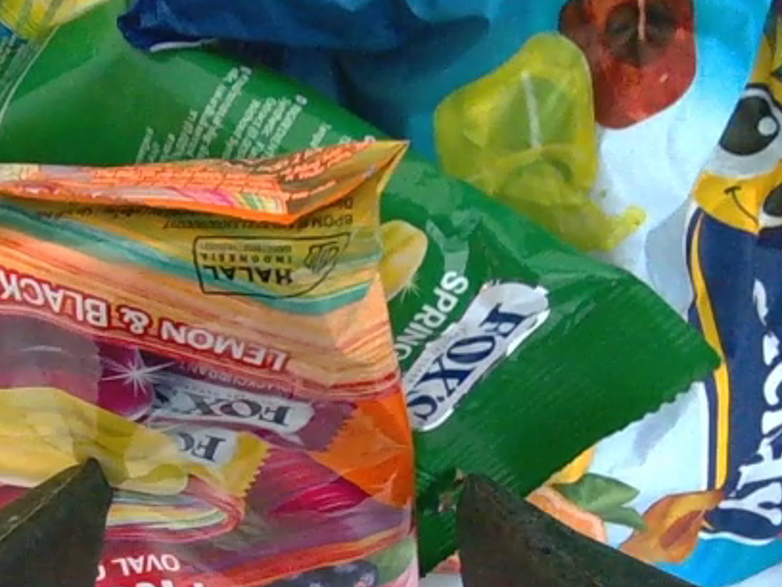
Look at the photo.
Would it be a mistake to describe the orange-magenta snack packet at (x=108, y=409) as being to the left of the green packet at (x=510, y=342) in this photo? Answer: No
Suppose a sheet of paper hides the photo's right half. Would most of the green packet at (x=510, y=342) be hidden? Answer: Yes
Suppose you stand behind the camera facing the same way. Which shoulder, right or left, is the orange-magenta snack packet at (x=108, y=409) closer to? Answer: Left
